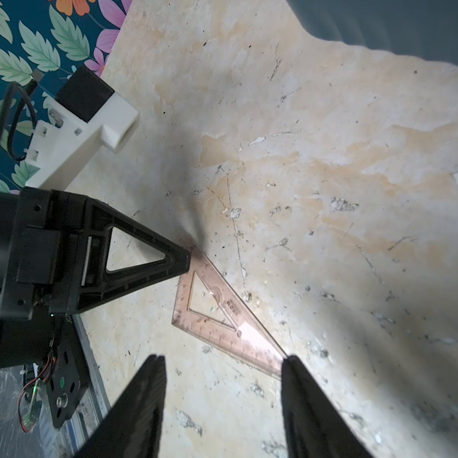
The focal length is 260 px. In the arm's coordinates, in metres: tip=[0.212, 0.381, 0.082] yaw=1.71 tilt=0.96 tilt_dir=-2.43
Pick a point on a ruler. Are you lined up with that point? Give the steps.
Ruler: at (238, 334)
Where the gripper would land if lowered straight down: (295, 348)
Offset right in the image ~ -0.040 m
Offset up in the image ~ 0.005 m
Image right, in the arm's axes = (cos(yaw), sin(yaw)) = (cos(1.71), sin(1.71)) = (-0.139, 0.990)
Image up, in the arm's axes = (-sin(yaw), cos(yaw)) = (-0.990, -0.139)
Move = offset right * image right + offset up * image up = -0.040 * (-0.139, 0.990) + 0.005 * (-0.990, -0.139) = (0.001, -0.040) m
New position = tip + move = (0.212, 0.381) + (0.001, -0.040) = (0.213, 0.341) m
Distance to move = sqrt(0.001**2 + (-0.040)**2) = 0.040 m
Lined up (within 0.02 m)? 0.040 >= 0.02, so no
